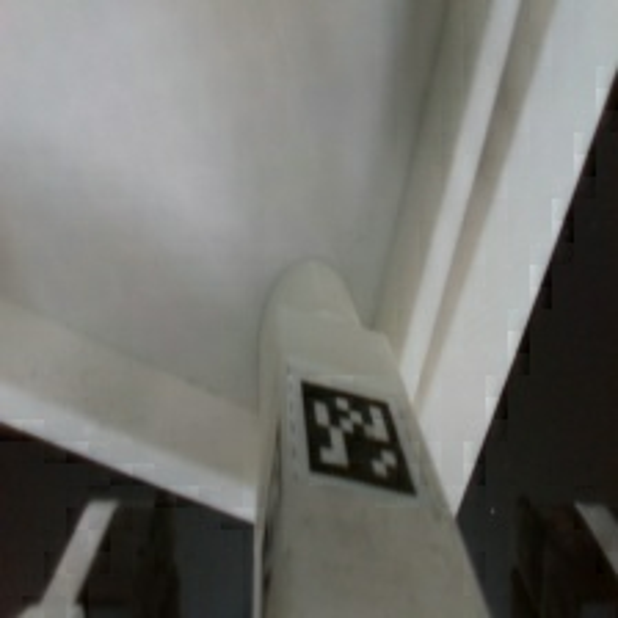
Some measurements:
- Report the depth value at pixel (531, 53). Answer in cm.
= 10.7
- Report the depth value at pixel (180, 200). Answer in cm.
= 13.0
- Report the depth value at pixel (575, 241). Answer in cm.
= 14.9
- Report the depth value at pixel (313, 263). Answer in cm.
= 13.8
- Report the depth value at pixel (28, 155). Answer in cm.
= 12.3
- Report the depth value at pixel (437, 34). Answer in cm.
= 12.9
